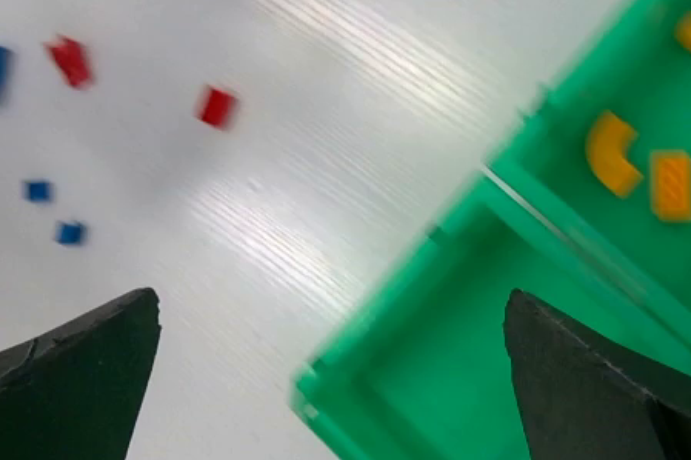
Which side of the small red square plastic brick near x=217, y=108 needs a block so the square blue lego near x=70, y=231 can't slide sideways into it, left or right, from the camera's view?
A: right
B: left

B

Which side of the square blue lego near x=70, y=231 needs a block so the small red square plastic brick near x=217, y=108 can't slide sideways into it, left or right, from the camera's view?
A: left
B: right

B

